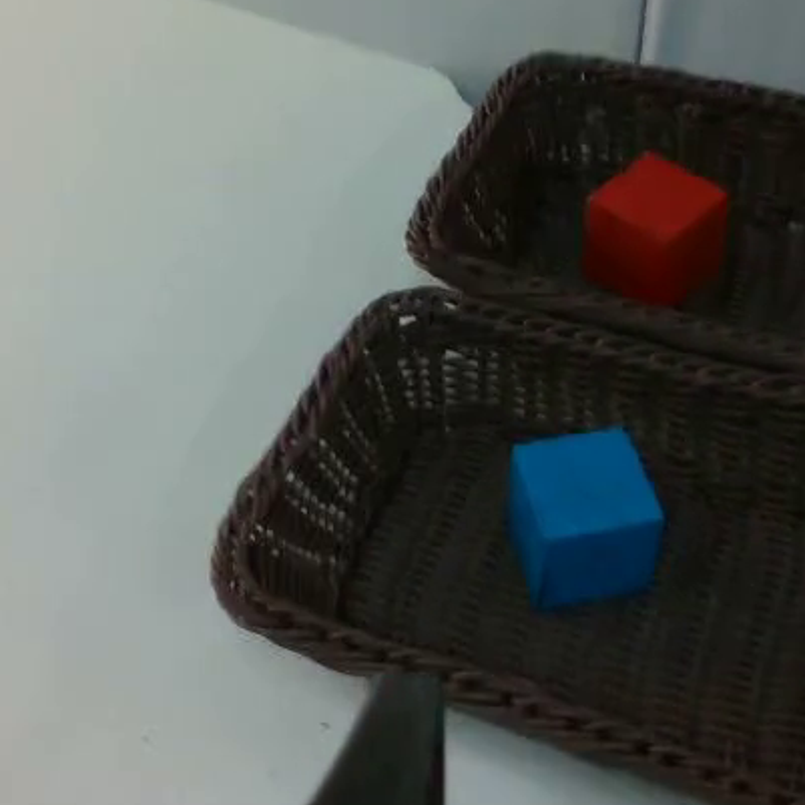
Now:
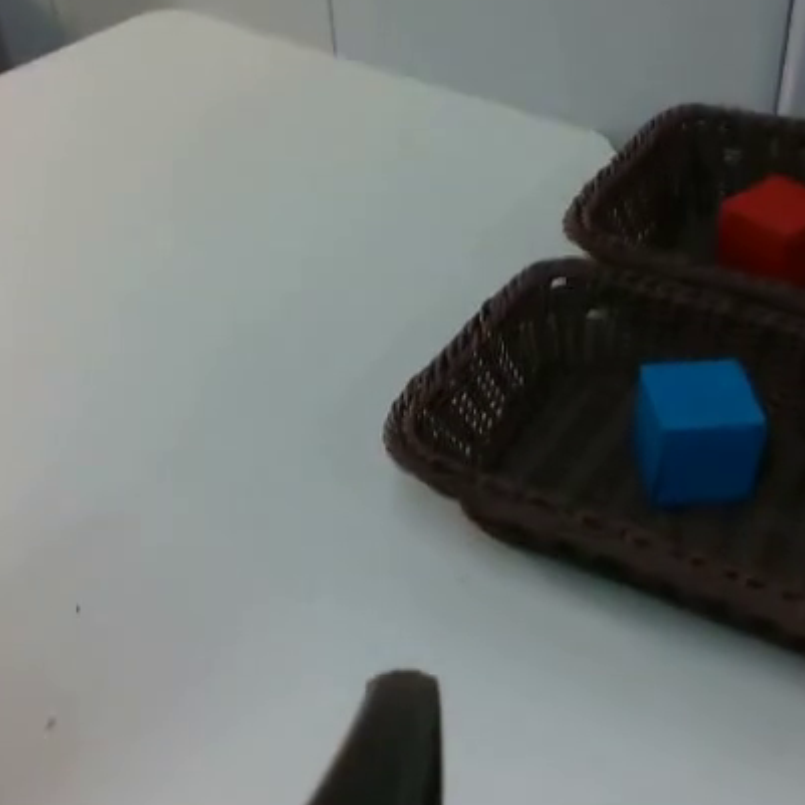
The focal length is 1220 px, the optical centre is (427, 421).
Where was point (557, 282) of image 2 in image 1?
[405, 320]
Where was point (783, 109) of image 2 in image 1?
[648, 48]
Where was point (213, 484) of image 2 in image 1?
[9, 615]
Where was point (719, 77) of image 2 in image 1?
[572, 9]
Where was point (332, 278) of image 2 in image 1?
[136, 297]
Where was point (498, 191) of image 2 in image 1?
[327, 159]
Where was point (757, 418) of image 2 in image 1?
[652, 512]
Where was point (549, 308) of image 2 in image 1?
[398, 352]
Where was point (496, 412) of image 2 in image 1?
[347, 499]
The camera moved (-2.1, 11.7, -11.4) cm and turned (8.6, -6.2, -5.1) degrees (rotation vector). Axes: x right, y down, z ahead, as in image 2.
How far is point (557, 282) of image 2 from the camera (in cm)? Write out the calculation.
Same point in image 1: (405, 320)
Lens distortion: small
Without the rotation = (405, 320) rotated by (-8.6, 6.2, 5.1) degrees = (538, 508)
Parallax in y = 508 - 282 = 226 px
Pixels from centre = 508 - 421 = 87 px
Depth = (focal length * move down - pixels from centre * move ahead) / parallax = (1220 * 11.7 - 87 * (-11.4)) / 226 = (14274 - (-991.8)) / 226 = 15265.8 / 226 = 67.5 cm
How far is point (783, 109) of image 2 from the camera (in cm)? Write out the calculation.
Same point in image 1: (648, 48)
Lens distortion: small
Without the rotation = (648, 48) rotated by (-8.6, 6.2, 5.1) degrees = (802, 260)
Parallax in y = 260 - 109 = 151 px
Pixels from centre = 260 - 421 = -161 px
Depth = (focal length * move down - pixels from centre * move ahead) / parallax = (1220 * 11.7 - (-161) * (-11.4)) / 151 = (14274 - 1835.4) / 151 = 12438.6 / 151 = 82.4 cm
